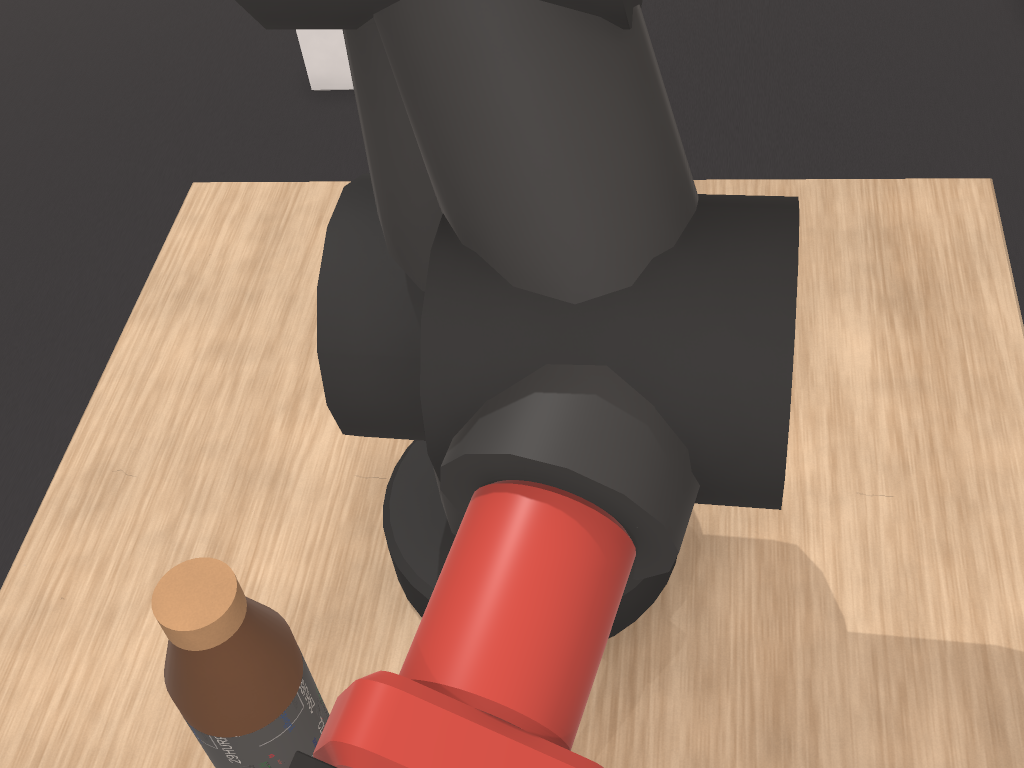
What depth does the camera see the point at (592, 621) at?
14.4 in

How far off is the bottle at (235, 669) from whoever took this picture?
17.0 in

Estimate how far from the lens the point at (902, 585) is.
22.1 in

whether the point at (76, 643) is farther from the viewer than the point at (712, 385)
yep

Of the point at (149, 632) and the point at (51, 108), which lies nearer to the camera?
the point at (149, 632)

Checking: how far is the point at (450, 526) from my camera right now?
22.1 in

